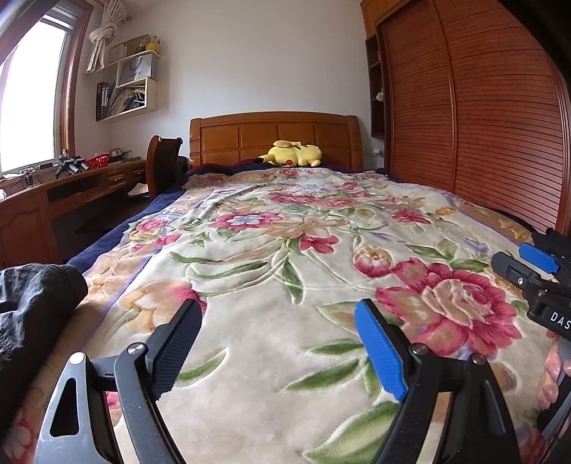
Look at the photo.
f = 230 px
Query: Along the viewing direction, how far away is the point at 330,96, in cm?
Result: 176.3 centimetres
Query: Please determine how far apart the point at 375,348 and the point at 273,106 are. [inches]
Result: 78.8 inches
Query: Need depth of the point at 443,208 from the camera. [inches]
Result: 27.7 inches
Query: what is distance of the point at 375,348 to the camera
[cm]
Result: 8.6 centimetres
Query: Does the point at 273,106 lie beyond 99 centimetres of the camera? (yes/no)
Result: yes
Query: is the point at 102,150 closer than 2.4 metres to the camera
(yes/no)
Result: yes
